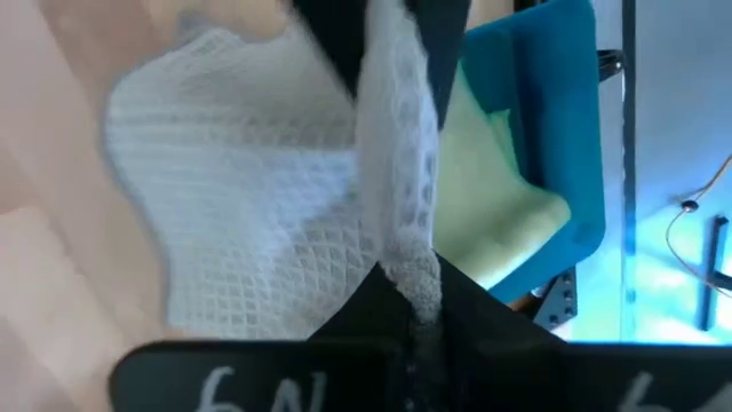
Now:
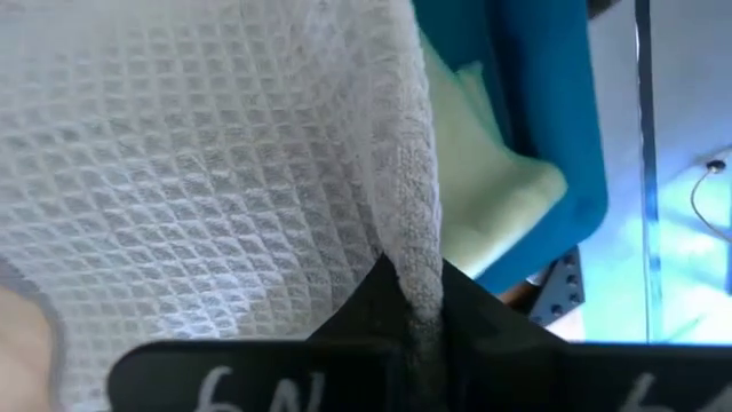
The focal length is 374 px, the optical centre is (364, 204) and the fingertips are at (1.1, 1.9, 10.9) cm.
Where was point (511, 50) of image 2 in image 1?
[534, 102]
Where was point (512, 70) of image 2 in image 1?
[533, 117]
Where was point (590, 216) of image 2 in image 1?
[590, 240]
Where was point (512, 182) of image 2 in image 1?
[527, 207]
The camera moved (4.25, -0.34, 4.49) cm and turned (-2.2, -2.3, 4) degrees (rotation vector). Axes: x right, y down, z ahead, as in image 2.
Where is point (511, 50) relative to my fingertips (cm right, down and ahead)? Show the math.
In image 1: (534, 102)
Lens distortion: small
Without the rotation = (534, 102) rotated by (2.2, 2.3, -4) degrees = (546, 72)
Disparity in x = 546 - 511 = 35 px
Pixels from centre = 546 - 364 = 182 px
Depth = (focal length × move right - pixels from centre × move ahead) / disparity = (374 × 4.25 - 182 × 4.49) / 35 = (1589.5 - 817.18) / 35 = 772.32 / 35 = 22.1 cm
Right of the camera ≈ 8.8 cm
Down from the camera ≈ -9.2 cm
From the fingertips = (right, down, depth) - fingertips = (8.8, -9.2, 22.1) - (1.1, 1.9, 10.9) = (7.7, -11.1, 11.2) cm
Would closing now pinch that exact spot? no
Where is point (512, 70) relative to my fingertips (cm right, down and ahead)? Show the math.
In image 1: (533, 117)
Lens distortion: small
Without the rotation = (533, 117) rotated by (2.2, 2.3, -4) degrees = (546, 87)
Disparity in x = 546 - 512 = 34 px
Pixels from centre = 546 - 364 = 182 px
Depth = (focal length × move right - pixels from centre × move ahead) / disparity = (374 × 4.25 - 182 × 4.49) / 34 = (1589.5 - 817.18) / 34 = 772.32 / 34 = 22.7 cm
Right of the camera = (x - centre x) × depth / focal length = (512 - 364) × 22.7 / 374 = 9.0 cm
Down from the camera = (y - centre y) × depth / focal length = (70 - 204) × 22.7 / 374 = -8.1 cm
From the fingertips = (right, down, depth) - fingertips = (9.0, -8.1, 22.7) - (1.1, 1.9, 10.9) = (7.9, -10.0, 11.8) cm
Would closing now pinch that exact spot? no
